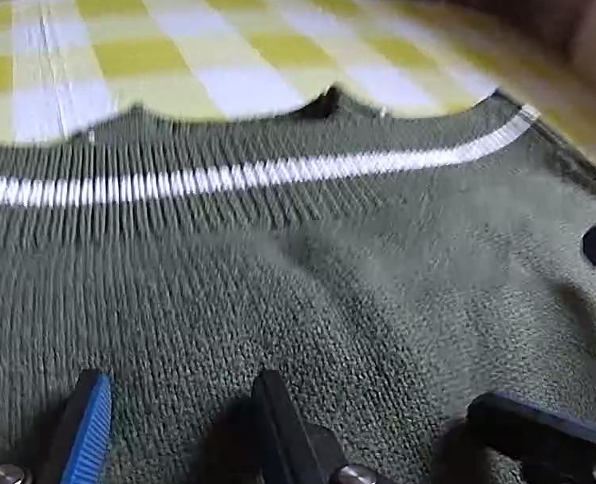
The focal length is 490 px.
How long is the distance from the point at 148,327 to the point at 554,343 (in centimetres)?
14.1

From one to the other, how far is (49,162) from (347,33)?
30.6 centimetres

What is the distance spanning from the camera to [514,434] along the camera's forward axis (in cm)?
12.1

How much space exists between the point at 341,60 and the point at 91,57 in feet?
0.60

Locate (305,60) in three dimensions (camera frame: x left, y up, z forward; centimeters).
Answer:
(-1.0, 13.1, 34.3)

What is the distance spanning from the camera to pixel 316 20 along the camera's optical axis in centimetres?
41.1

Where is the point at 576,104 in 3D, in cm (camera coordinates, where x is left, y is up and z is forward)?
(-30.1, 14.0, 44.6)

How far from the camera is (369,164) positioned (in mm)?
217

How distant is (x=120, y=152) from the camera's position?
0.626 feet

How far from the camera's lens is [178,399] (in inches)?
4.72

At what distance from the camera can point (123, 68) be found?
0.935 feet

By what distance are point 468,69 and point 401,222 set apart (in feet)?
0.96

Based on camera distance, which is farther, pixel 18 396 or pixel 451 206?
pixel 451 206

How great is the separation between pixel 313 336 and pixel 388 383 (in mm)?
26

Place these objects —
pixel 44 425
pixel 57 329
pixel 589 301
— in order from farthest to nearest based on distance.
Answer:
pixel 589 301 > pixel 57 329 > pixel 44 425

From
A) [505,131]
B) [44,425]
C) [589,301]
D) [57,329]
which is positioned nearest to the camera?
[44,425]

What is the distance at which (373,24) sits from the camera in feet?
1.43

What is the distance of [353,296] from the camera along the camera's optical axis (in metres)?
0.15

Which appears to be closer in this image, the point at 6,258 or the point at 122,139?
the point at 6,258

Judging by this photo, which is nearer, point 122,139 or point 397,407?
point 397,407

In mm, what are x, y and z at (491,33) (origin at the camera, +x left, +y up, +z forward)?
(-247, 247, 531)

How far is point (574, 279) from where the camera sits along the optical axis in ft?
0.63

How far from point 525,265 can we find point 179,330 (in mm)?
142
